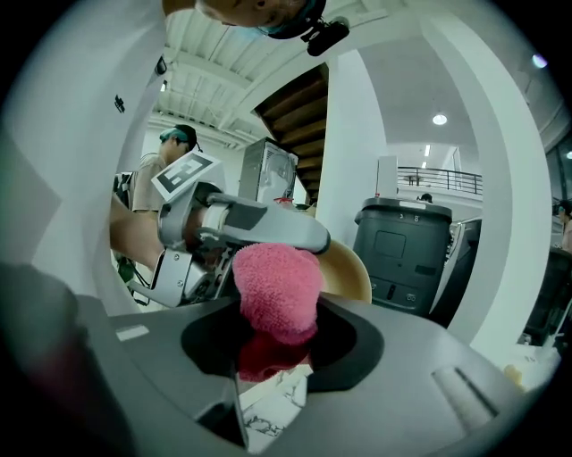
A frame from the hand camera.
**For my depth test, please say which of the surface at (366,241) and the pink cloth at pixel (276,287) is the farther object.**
That's the surface at (366,241).

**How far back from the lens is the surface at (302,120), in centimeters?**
It's roughly 172.7 centimeters from the lens.

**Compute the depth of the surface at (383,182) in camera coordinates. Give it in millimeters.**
That's 1515 millimeters.

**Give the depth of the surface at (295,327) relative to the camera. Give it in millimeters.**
Roughly 67 millimeters.

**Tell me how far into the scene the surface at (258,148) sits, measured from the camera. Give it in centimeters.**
Roughly 148.3 centimeters.

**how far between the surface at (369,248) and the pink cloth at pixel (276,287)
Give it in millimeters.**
The distance is about 777 millimeters.

